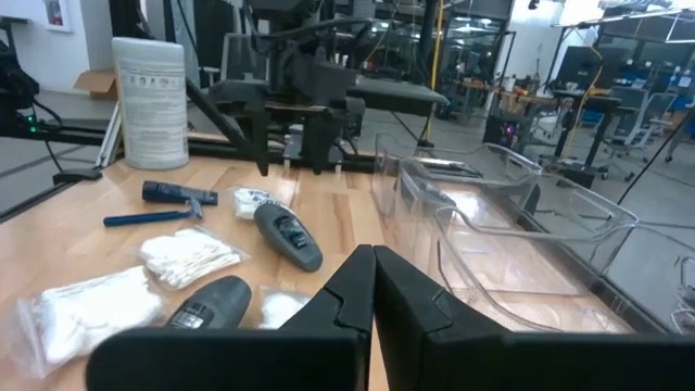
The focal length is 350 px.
What's the range from the camera to the spot at (669,171)?

About 16.6 feet

How much extra depth does the spot at (603,104) have over the spot at (408,238)?

About 12.2 feet

What's the range from the camera to the spot at (500,214)?

About 2.1 feet

How far do you reckon the spot at (669,171) is from the spot at (603,104)?

About 6.5 feet

Between the spot at (92,113) and the spot at (480,41), what's closest to the camera?

The spot at (92,113)

For this image, determine the depth of the spot at (671,26).

About 14.7 feet

